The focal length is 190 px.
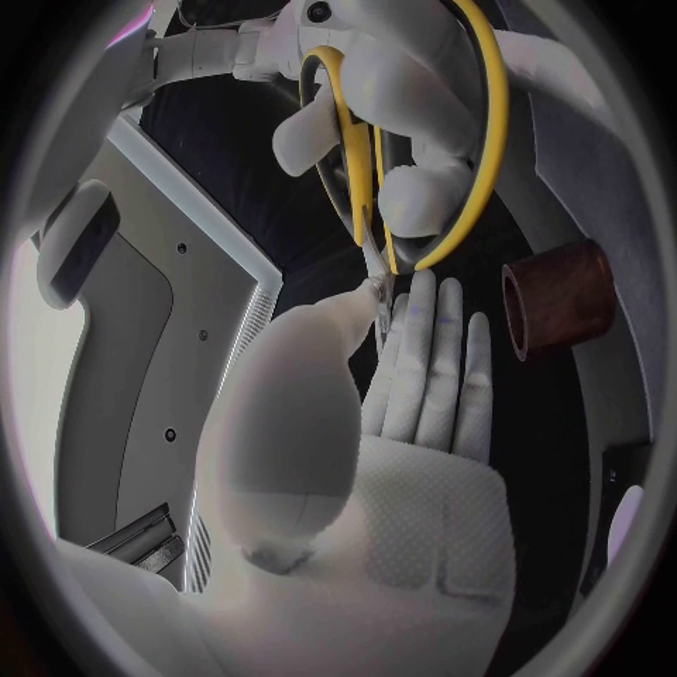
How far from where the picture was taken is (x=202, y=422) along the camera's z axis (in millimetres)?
1073

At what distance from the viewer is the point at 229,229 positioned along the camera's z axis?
49.93 inches

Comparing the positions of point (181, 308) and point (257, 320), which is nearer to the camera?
point (181, 308)

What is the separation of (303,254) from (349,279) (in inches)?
25.92

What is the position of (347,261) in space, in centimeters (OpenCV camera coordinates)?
(4.6, -38.9, 117.2)

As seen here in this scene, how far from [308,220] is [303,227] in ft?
0.220

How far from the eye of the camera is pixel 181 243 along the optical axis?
1012 mm

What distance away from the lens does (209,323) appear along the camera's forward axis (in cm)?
118.3

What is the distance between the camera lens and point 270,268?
1.595m

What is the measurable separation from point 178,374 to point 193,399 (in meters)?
0.173

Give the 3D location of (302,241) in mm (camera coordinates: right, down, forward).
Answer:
(-307, -627, 1459)

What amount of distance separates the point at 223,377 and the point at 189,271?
66.0 cm

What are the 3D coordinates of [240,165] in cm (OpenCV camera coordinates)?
(-63.5, -88.0, 93.1)

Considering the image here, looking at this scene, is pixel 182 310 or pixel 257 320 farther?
pixel 257 320

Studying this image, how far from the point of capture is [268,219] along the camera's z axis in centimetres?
128.3

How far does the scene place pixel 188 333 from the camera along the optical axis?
1.057m

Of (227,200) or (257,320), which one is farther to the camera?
(257,320)

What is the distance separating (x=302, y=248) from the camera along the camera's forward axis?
59.76 inches

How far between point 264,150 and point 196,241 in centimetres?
72.3

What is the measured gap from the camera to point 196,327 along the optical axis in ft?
3.632

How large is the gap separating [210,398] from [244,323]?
20.89 inches
